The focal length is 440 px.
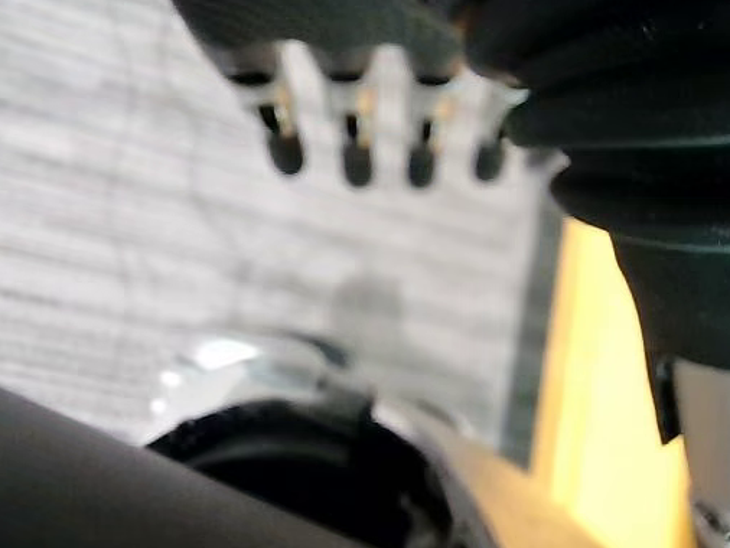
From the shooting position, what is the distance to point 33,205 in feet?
1.829

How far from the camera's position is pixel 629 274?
0.065 m

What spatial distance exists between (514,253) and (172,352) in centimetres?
51.2

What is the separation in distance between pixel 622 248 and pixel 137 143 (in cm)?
65.0

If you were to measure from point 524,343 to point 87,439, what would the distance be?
0.640 meters

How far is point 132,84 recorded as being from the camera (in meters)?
0.597

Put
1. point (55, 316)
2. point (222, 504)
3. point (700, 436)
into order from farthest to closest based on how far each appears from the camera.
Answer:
point (55, 316) → point (222, 504) → point (700, 436)

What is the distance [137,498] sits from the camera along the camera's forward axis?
0.102 meters

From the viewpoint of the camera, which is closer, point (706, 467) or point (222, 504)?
point (706, 467)

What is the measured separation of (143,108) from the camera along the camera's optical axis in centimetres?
59.5

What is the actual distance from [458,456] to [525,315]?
582mm

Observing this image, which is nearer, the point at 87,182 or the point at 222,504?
the point at 222,504

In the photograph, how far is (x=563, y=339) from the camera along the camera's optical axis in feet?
1.648

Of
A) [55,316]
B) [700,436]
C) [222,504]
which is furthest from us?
[55,316]

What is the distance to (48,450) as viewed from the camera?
0.338 feet

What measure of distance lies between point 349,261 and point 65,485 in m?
0.536

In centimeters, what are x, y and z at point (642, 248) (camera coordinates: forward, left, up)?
(6.0, -3.8, 0.4)

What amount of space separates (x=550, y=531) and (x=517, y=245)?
62.2 centimetres

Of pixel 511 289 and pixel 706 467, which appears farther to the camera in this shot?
pixel 511 289

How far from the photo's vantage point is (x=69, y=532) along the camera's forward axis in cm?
9.0

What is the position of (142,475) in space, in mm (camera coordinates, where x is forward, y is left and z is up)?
(106, 54, -48)

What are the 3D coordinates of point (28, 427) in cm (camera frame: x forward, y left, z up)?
(10.7, 8.1, -3.7)

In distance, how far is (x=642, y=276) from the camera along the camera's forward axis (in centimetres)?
6.2
